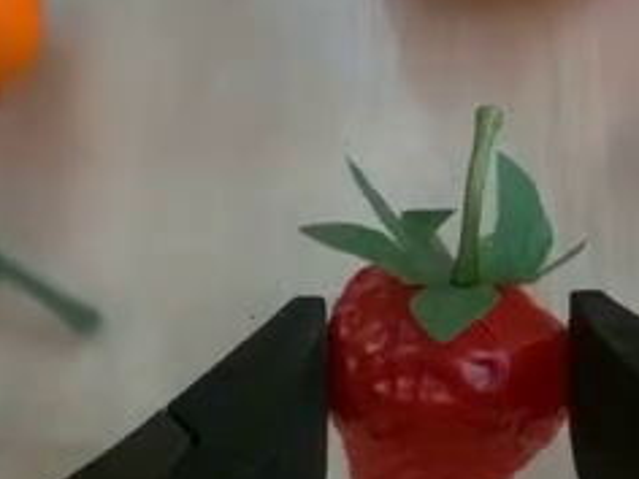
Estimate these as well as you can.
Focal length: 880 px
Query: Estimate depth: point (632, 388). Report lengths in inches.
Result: 3.2 inches
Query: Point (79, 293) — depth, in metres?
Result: 0.162 metres
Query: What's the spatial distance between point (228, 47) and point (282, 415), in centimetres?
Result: 11.6 centimetres
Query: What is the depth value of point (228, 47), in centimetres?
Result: 17.7 centimetres
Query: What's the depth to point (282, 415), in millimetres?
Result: 75 millimetres
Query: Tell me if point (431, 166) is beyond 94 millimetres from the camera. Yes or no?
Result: yes
